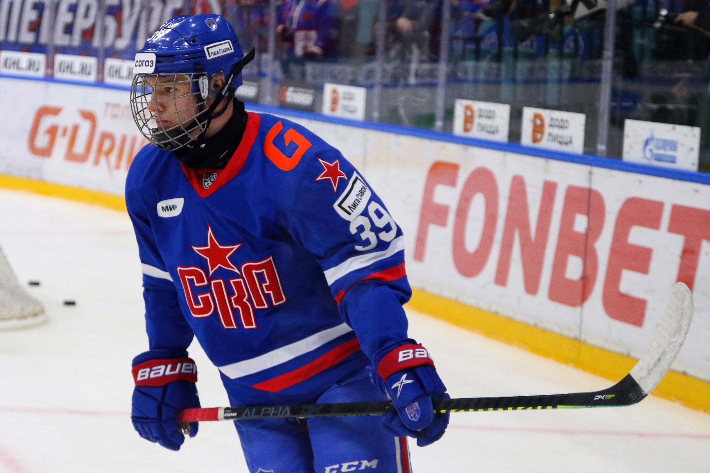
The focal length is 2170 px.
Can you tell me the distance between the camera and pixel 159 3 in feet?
53.4

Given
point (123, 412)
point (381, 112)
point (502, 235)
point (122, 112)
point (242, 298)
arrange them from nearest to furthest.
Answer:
point (242, 298) → point (123, 412) → point (502, 235) → point (381, 112) → point (122, 112)

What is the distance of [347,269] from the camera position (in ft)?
11.6

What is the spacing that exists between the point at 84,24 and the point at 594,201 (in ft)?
29.9

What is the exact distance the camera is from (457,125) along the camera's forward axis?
10.8 meters

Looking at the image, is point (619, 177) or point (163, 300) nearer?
point (163, 300)

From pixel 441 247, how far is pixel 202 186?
22.0 ft

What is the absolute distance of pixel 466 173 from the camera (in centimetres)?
1018

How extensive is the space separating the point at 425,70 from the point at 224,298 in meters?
7.81

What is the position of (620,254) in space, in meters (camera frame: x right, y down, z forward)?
(1.03, 0.07, 8.44)

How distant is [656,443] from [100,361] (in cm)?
252

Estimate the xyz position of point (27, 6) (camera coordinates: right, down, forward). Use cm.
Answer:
(-272, -191, 1803)

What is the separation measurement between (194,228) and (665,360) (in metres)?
0.83

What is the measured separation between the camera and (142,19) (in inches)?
650

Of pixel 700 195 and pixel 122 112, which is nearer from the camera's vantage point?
pixel 700 195

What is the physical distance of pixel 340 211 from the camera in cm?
355

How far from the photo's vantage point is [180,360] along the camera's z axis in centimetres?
423

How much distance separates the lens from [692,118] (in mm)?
8305

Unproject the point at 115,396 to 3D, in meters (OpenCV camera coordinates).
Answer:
(-0.87, 0.58, 7.86)

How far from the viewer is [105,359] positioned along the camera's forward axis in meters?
8.80

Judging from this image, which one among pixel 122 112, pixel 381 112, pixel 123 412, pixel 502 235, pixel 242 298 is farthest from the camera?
pixel 122 112

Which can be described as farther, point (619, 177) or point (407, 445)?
point (619, 177)

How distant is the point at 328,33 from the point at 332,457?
9.52 m
